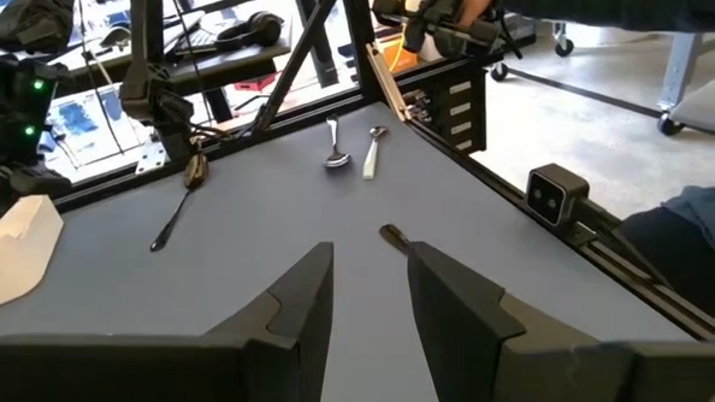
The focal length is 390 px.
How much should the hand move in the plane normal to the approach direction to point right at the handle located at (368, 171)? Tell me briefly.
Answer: You'd move 1.4 inches right and 4.0 inches down.
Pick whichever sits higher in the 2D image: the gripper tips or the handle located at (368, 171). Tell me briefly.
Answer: The handle located at (368, 171) is higher in the 2D image.
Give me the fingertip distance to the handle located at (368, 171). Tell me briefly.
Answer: 16.7 inches.
